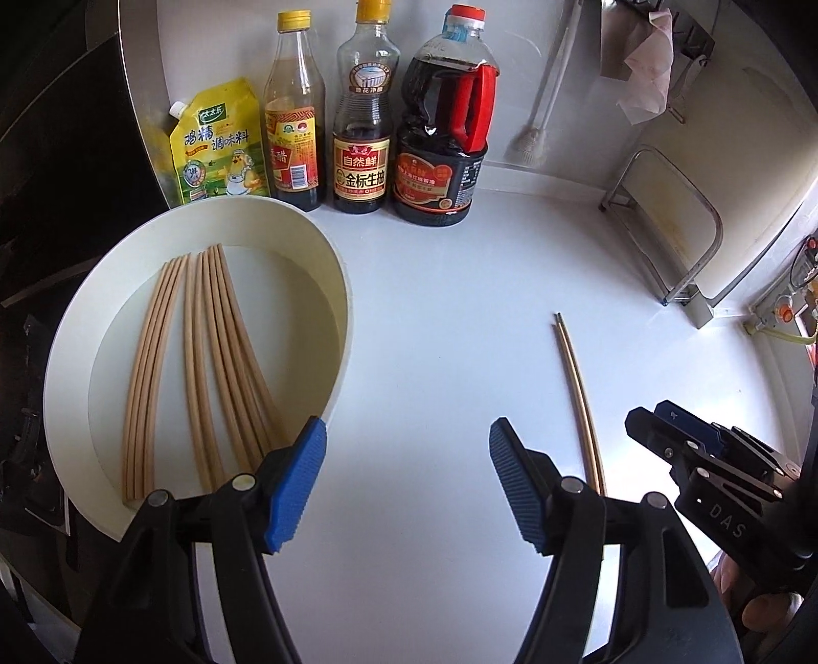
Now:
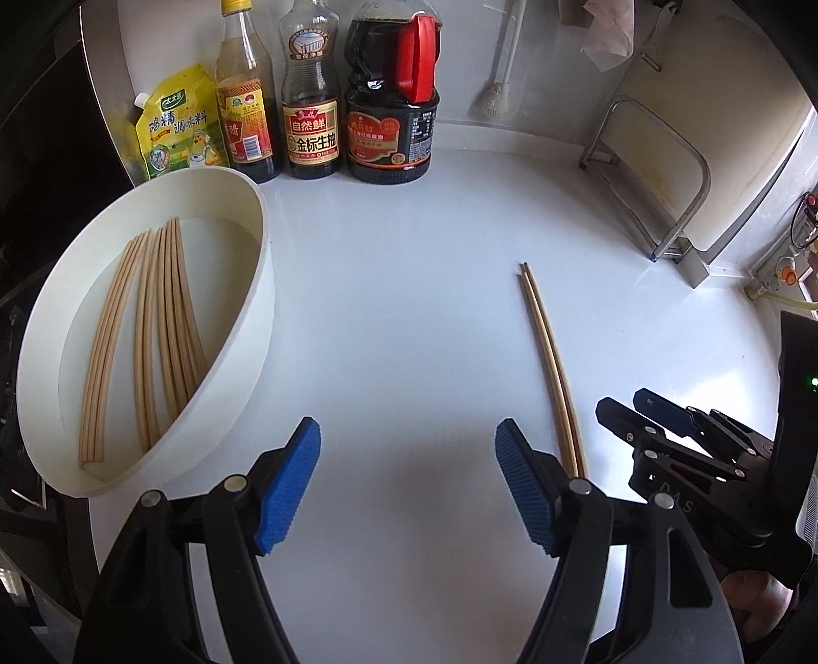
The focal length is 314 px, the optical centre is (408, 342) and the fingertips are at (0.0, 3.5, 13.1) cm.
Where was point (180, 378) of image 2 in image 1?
[245, 416]
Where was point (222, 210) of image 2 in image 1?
[272, 242]
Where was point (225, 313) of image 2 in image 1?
[286, 350]
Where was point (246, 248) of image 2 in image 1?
[302, 286]
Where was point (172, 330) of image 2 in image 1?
[230, 364]
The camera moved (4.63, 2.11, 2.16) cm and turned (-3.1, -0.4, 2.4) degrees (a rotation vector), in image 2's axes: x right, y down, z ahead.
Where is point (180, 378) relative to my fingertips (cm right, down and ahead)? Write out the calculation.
In image 1: (245, 416)
Lens distortion: too large to triangulate
Depth by eye ≈ 17.3 cm
Right of the camera ≈ -15.7 cm
Down from the camera ≈ 2.4 cm
From the fingertips = (right, down, depth) - fingertips = (-15.7, 2.4, 17.3) - (0.0, 3.5, 13.1) = (-15.7, -1.1, 4.2) cm
Would the fingertips close on that exact spot? no
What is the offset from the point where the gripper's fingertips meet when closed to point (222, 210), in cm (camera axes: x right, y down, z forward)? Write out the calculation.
In image 1: (272, 242)
Lens distortion: too large to triangulate
Depth by eye ≈ 24.0 cm
Right of the camera ≈ -17.7 cm
Down from the camera ≈ -12.6 cm
From the fingertips = (right, down, depth) - fingertips = (-17.7, -12.6, 24.0) - (0.0, 3.5, 13.1) = (-17.7, -16.1, 10.9) cm
Would the fingertips close on that exact spot? no
